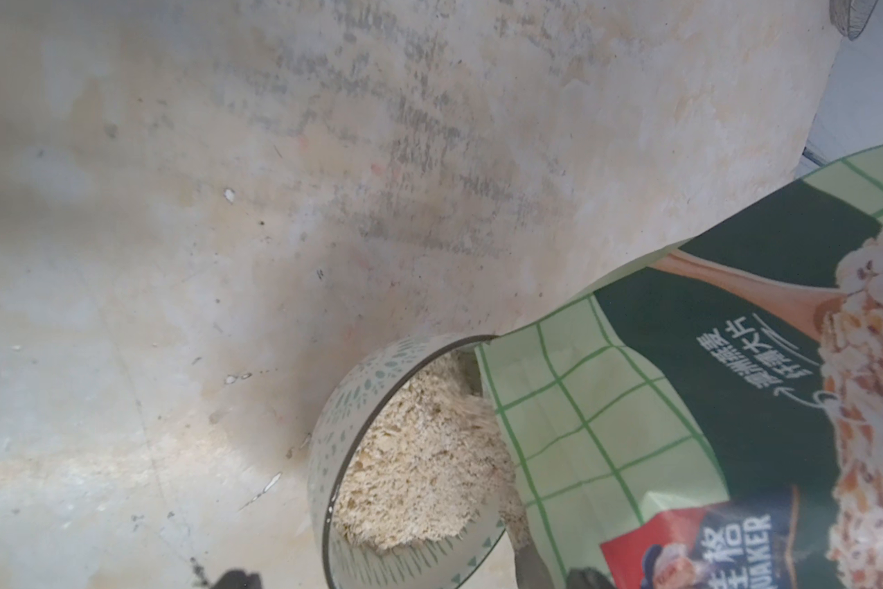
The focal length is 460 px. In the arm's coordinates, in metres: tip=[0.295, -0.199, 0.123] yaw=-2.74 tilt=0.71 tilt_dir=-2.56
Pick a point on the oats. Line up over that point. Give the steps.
Oats: pixel (415, 469)
Spot straight below the gripper: (206, 380)
Gap right in the picture ~ 0.064 m
Gap up in the picture ~ -0.043 m
Picture right, in the arm's axes = (cos(yaw), sin(yaw)) = (cos(-2.74), sin(-2.74)) = (-0.920, -0.391)
Picture up, in the arm's axes = (-sin(yaw), cos(yaw)) = (0.391, -0.920)
Move = gap right * picture right + gap up * picture up = 0.064 * (-0.920, -0.391) + (-0.043) * (0.391, -0.920) = (-0.076, 0.015) m
Target = tip + move = (0.295, -0.199) + (-0.076, 0.015) = (0.219, -0.184) m
Length of the move = sqrt((-0.076)**2 + 0.015**2) = 0.077 m
Already lined up (within 0.02 m)? 0.077 >= 0.02, so no
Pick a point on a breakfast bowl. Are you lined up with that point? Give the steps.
Breakfast bowl: pixel (360, 396)
Spot straight below the gripper: (206, 380)
Gap right in the picture ~ 0.037 m
Gap up in the picture ~ 0.000 m
Picture right, in the arm's axes = (cos(yaw), sin(yaw)) = (cos(-2.74), sin(-2.74)) = (-0.920, -0.391)
Picture up, in the arm's axes = (-sin(yaw), cos(yaw)) = (0.391, -0.920)
Move = gap right * picture right + gap up * picture up = 0.037 * (-0.920, -0.391) + 0.000 * (0.391, -0.920) = (-0.034, -0.014) m
Target = tip + move = (0.295, -0.199) + (-0.034, -0.014) = (0.261, -0.213) m
Length of the move = sqrt((-0.034)**2 + (-0.014)**2) = 0.037 m
Lined up (within 0.02 m)? 0.037 >= 0.02, so no
